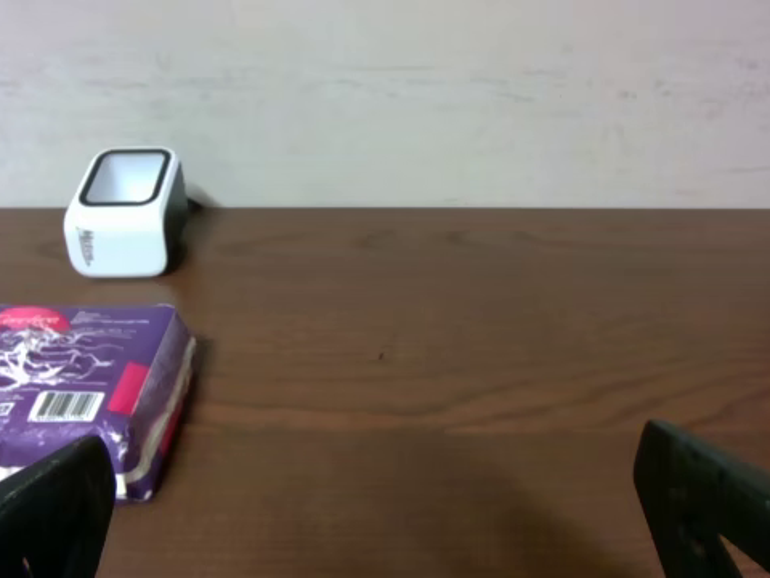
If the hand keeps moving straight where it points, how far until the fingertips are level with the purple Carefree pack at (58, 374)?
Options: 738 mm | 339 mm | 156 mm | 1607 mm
156 mm
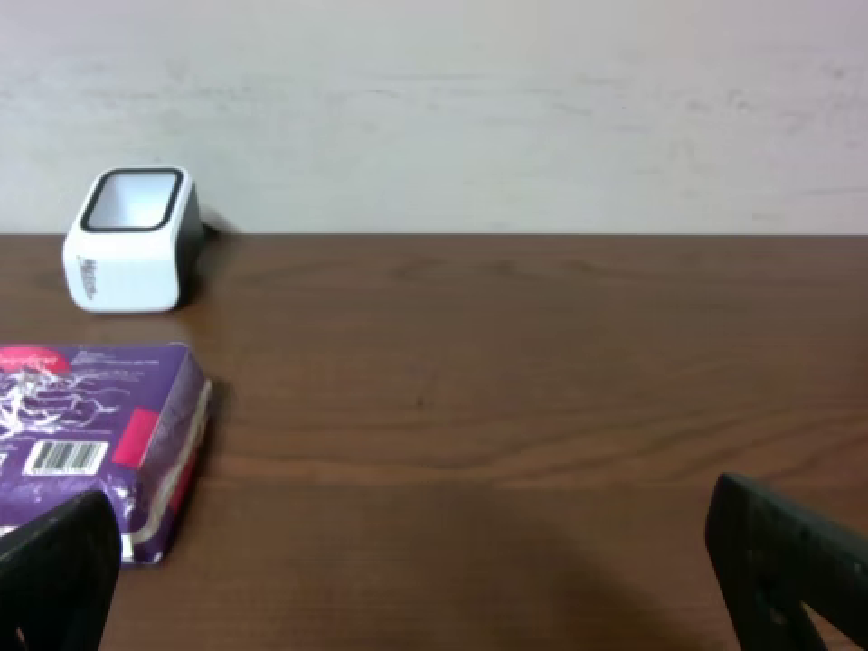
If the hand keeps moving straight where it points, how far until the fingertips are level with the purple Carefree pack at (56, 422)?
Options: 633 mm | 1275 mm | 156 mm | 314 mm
156 mm
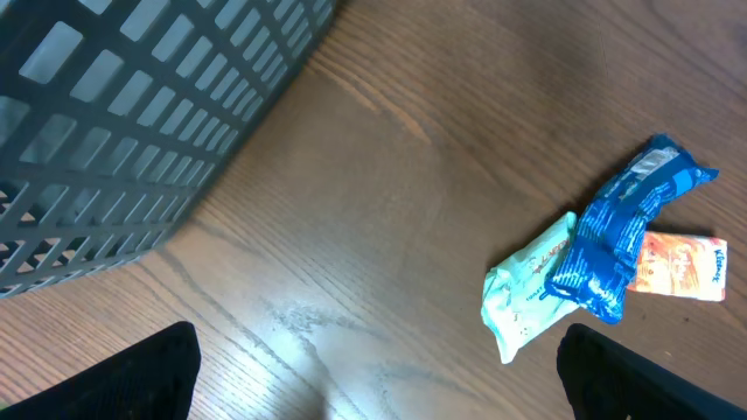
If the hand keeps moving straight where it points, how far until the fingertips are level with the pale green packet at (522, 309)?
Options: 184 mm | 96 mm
184 mm
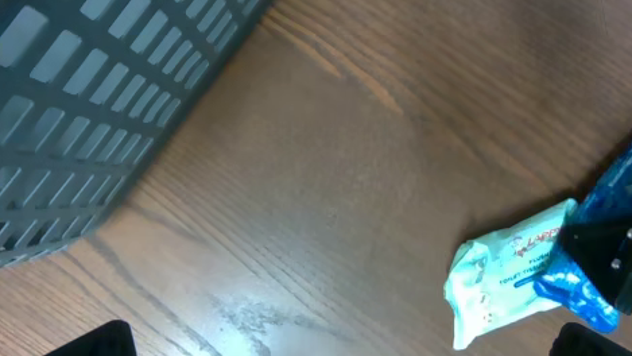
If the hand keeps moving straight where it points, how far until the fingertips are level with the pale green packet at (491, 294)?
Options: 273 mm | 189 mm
189 mm
